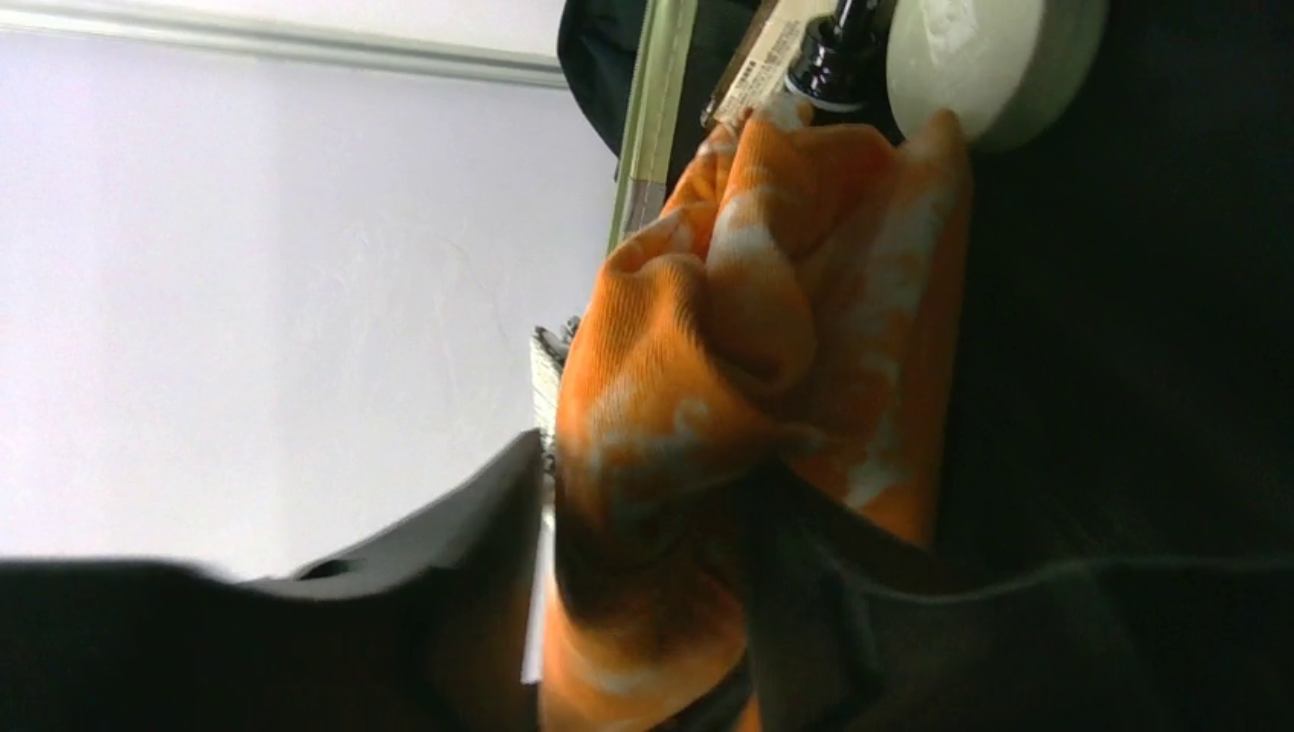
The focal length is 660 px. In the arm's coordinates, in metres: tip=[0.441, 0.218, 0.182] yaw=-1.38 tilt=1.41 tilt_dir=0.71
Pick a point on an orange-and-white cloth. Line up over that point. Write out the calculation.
Orange-and-white cloth: at (766, 342)
Spot straight below the gripper: (1131, 446)
Gap right in the picture ≈ 0.031 m, after correcting for the viewing angle (in raw pixels, the point is left of the landing spot)
Gap up in the picture ≈ 0.018 m
Picture right, in the arm's axes = (cos(yaw), sin(yaw)) = (cos(-1.38), sin(-1.38)) = (0.190, -0.982)
Picture up, in the arm's axes = (-sin(yaw), cos(yaw)) = (0.982, 0.190)
Move = gap right × picture right + gap up × picture up = 0.031 × (0.190, -0.982) + 0.018 × (0.982, 0.190) = (0.024, -0.027) m
Goal = tip + move = (0.441, 0.218) + (0.024, -0.027) = (0.465, 0.191) m
Distance to move = √(0.024² + (-0.027)²) = 0.036 m
Lined up before the move (within 0.02 m)? 0.036 ≥ 0.02, so no
